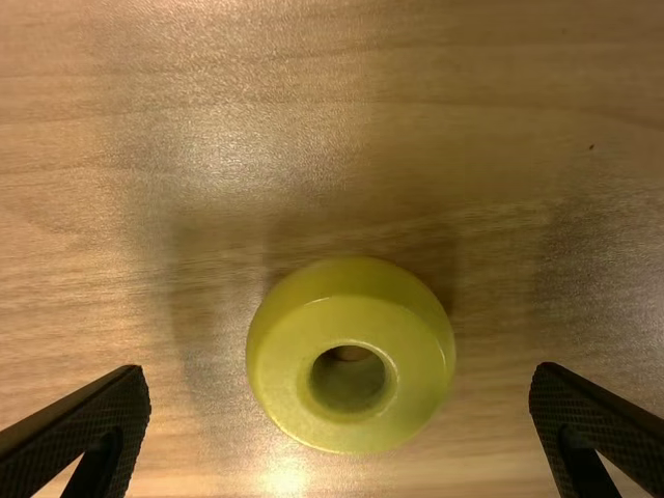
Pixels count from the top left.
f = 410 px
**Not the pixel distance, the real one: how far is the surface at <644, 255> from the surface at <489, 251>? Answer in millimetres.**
About 38 millimetres

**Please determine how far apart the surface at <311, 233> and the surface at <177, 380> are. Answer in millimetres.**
About 58 millimetres

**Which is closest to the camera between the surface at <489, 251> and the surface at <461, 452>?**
The surface at <489, 251>

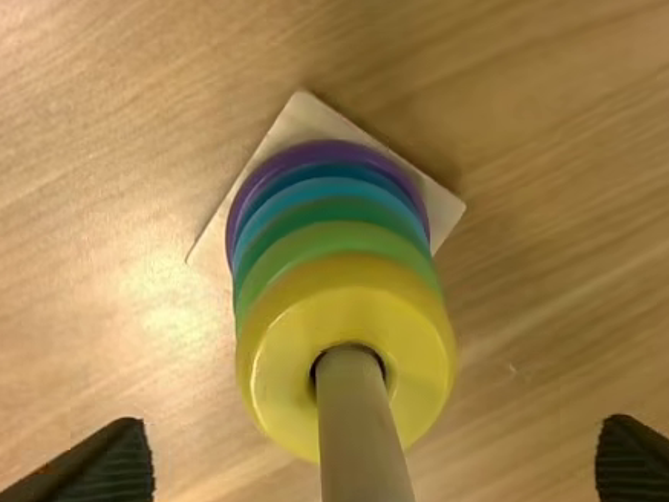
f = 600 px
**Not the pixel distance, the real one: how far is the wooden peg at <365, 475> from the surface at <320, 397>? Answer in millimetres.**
About 31 millimetres

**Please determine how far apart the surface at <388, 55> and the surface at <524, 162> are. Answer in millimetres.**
About 76 millimetres

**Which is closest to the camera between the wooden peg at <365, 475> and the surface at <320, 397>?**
The wooden peg at <365, 475>

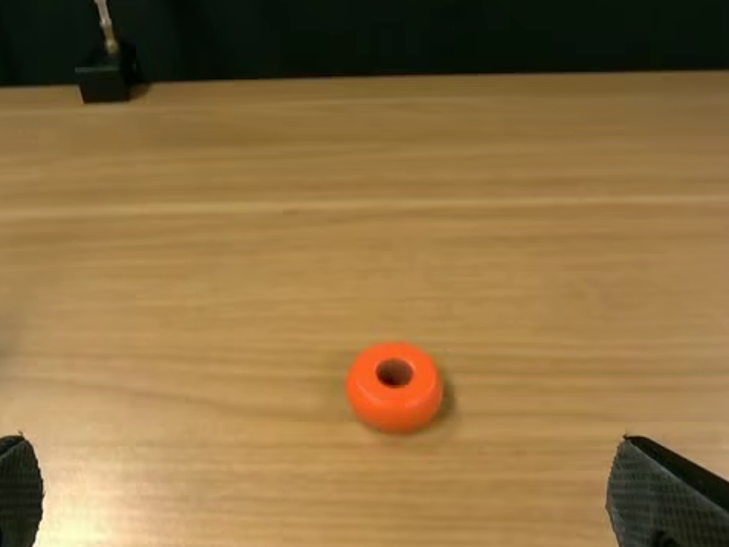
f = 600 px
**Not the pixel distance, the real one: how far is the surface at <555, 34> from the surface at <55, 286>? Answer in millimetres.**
About 581 millimetres

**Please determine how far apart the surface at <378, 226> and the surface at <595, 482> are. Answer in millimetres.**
About 203 millimetres

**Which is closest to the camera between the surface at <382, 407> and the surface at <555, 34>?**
The surface at <382, 407>

